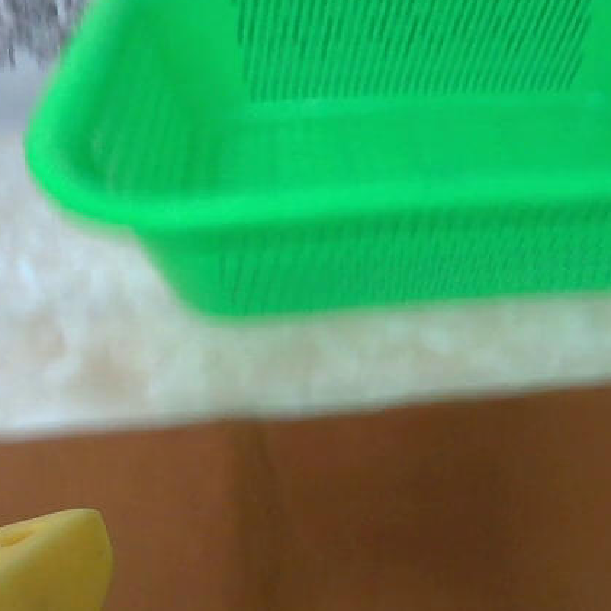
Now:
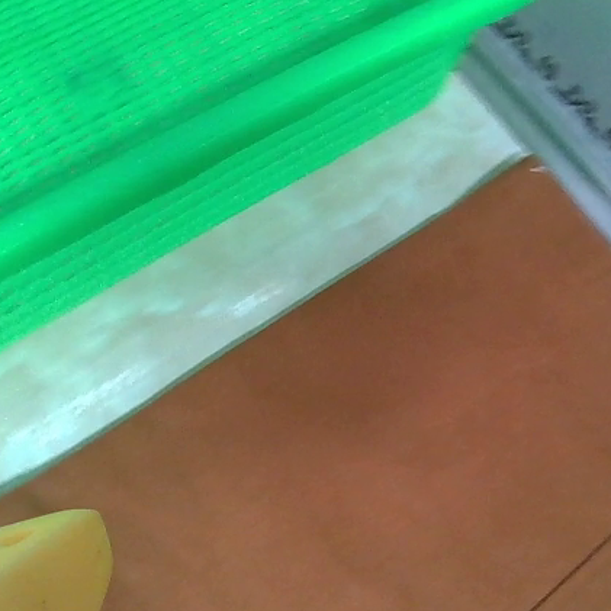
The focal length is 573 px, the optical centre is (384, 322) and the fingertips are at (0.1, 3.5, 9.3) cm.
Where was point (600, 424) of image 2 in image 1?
out of view
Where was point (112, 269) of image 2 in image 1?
[404, 285]
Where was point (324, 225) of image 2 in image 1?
[593, 336]
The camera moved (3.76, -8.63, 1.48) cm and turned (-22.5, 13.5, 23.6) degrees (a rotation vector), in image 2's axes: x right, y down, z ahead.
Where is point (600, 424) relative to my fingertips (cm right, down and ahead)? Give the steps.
In image 1: out of view, so can't triangulate
Depth by eye ≈ 23.5 cm
Right of the camera = (x - centre x) · depth / focal length = (600 - 384) · 23.5 / 573 = 8.9 cm
Down from the camera = (y - centre y) · depth / focal length = (424 - 322) · 23.5 / 573 = 4.2 cm
Offset = (right, down, depth) - fingertips = (8.9, 4.2, 23.5) - (0.1, 3.5, 9.3) = (8.8, 0.7, 14.2) cm
Between the fingers? no
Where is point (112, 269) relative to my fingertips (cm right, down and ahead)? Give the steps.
In image 1: (404, 285)
Lens distortion: small
Corrected for the turn = (404, 285) rotated by (22.5, -13.5, -23.6) degrees = (194, 67)
Parallax in y = 67 - 269 = -202 px
Pixels from centre = 67 - 322 = -255 px
Depth = (focal length · move down - pixels from centre · move ahead) / parallax = (573 · (-8.63) - (-255) · 1.48) / (-202) = (-4944.99 - (-377.4)) / (-202) = -4567.59 / (-202) = 22.6 cm
Right of the camera = (x - centre x) · depth / focal length = (112 - 384) · 22.6 / 573 = -10.7 cm
Down from the camera = (y - centre y) · depth / focal length = (269 - 322) · 22.6 / 573 = -2.1 cm
Offset = (right, down, depth) - fingertips = (-10.7, -2.1, 22.6) - (0.1, 3.5, 9.3) = (-10.8, -5.6, 13.3) cm
Between the fingers? no
